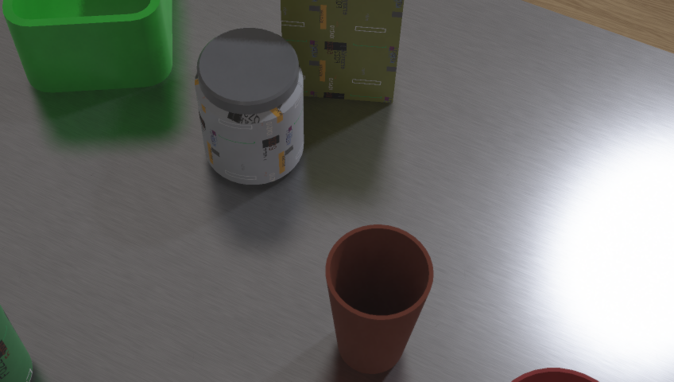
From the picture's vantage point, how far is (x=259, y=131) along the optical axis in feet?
2.473

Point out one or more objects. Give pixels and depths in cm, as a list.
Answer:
- cup (378, 287): 72.3 cm

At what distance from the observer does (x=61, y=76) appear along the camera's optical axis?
2.799 ft

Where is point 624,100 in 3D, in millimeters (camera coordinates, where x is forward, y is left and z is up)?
(879, -257, 81)

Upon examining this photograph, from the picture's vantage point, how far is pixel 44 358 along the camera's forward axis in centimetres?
73.1

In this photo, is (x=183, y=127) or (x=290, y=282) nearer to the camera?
(x=290, y=282)

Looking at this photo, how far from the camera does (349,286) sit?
711 millimetres

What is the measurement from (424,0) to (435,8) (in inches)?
0.56

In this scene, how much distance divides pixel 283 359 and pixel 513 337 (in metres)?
0.176

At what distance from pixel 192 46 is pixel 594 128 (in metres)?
0.369

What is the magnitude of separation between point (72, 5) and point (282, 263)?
1.115 ft

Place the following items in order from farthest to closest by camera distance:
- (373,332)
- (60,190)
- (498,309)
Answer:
(60,190)
(498,309)
(373,332)

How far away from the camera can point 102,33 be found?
2.670 feet

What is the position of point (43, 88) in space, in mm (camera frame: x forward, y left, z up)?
(865, 258, 90)

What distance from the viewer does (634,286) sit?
2.542 feet

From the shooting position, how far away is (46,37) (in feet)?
2.660

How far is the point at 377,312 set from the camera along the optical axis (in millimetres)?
749
